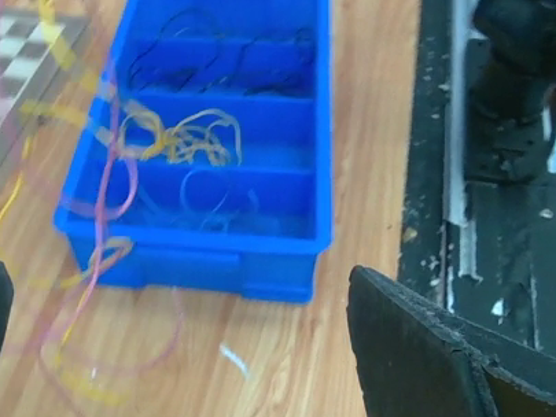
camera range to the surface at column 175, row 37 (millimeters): 592
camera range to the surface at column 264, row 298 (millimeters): 475
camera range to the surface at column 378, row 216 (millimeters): 540
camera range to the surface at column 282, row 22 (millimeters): 650
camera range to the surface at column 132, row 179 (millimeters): 492
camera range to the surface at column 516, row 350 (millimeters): 102
